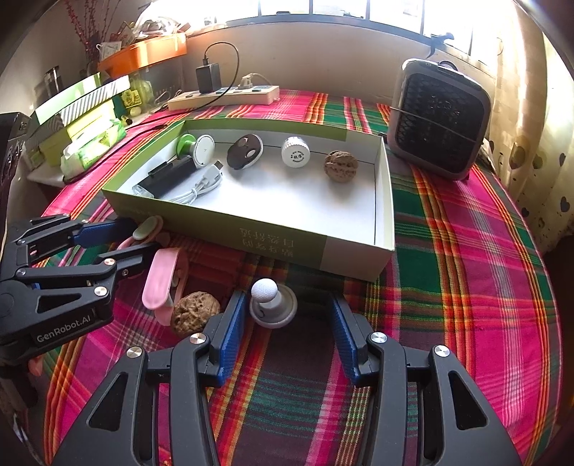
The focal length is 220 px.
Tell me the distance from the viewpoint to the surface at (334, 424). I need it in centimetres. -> 8.1
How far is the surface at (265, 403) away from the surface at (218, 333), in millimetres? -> 49
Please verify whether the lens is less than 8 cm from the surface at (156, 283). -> no
